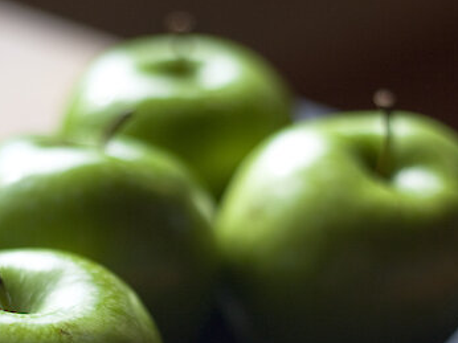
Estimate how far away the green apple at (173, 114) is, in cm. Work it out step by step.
Edge pixels: (97, 56), (274, 133)
Real span ≈ 6.0 cm
Apparent span = √((274 - 97)² + (133 - 56)²) = 193 px
Focal length ≈ 2460 px
Distance = focal length · real span / apparent span = 2460 · 6.0 / 193 = 76.5 cm
